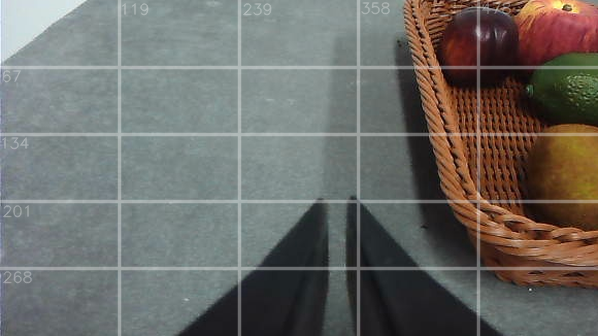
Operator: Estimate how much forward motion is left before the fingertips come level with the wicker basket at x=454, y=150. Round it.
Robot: 0.11 m
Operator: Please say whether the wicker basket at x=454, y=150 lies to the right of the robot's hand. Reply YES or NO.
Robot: YES
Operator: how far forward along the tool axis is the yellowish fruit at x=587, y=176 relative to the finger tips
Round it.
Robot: 0.11 m
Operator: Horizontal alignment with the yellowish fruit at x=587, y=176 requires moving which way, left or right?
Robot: right
